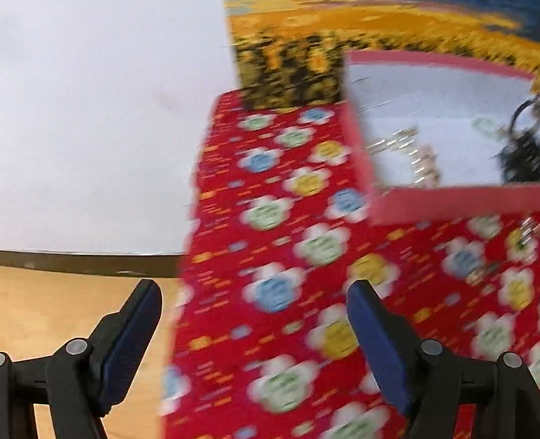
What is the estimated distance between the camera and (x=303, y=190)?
0.287m

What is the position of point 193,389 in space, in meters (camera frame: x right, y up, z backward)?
(-0.052, -0.119, -0.186)

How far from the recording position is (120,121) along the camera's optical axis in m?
0.461

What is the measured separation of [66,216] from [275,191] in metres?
0.640

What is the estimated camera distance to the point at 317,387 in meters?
0.181

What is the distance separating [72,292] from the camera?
0.852m

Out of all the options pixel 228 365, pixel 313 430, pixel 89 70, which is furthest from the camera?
pixel 89 70

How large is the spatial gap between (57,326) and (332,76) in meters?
1.029

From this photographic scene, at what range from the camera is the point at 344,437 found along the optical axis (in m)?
0.157

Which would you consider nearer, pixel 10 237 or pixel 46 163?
pixel 46 163

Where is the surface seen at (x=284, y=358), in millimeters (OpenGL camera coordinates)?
(11, -96, -197)

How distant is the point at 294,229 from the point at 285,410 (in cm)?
14.6

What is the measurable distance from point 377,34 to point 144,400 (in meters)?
0.935

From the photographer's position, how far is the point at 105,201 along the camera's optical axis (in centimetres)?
61.2

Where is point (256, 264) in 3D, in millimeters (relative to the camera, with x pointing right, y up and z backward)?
(-11, -36, -243)

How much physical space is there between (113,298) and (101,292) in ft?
0.177

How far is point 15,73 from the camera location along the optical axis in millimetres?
364

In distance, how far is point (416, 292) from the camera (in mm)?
214

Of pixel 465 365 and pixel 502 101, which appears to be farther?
pixel 502 101

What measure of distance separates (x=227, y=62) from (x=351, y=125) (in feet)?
0.707

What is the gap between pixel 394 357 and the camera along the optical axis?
0.236ft

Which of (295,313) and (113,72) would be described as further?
(113,72)

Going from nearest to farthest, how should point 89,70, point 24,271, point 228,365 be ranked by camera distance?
point 228,365
point 89,70
point 24,271
